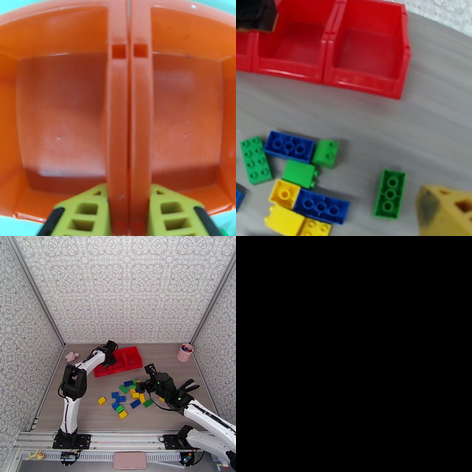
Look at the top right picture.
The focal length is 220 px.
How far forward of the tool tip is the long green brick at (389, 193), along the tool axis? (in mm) 105 mm
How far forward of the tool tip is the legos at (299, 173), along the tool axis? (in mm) 136 mm
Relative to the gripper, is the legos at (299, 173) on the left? yes
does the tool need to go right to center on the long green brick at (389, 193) yes
